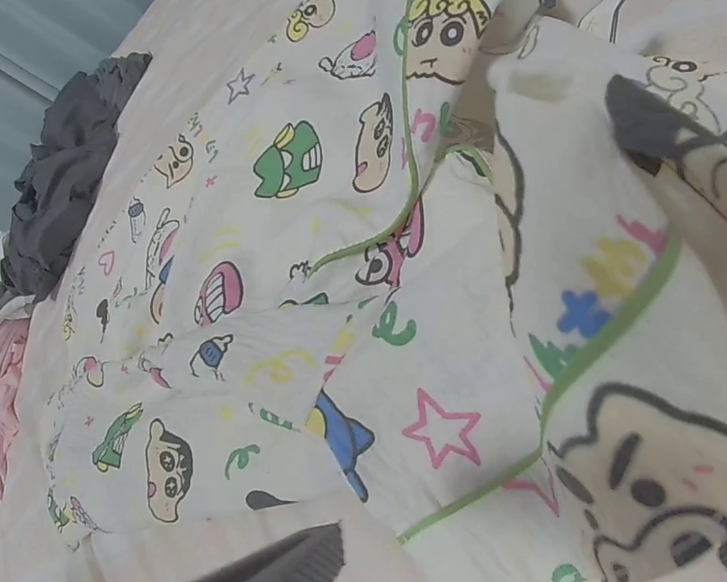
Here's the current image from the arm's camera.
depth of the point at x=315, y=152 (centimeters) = 23.0
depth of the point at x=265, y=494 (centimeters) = 16.7
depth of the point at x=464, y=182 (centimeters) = 14.4
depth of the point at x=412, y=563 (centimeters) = 13.2
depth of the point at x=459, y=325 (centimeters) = 11.8
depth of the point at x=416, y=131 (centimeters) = 14.2
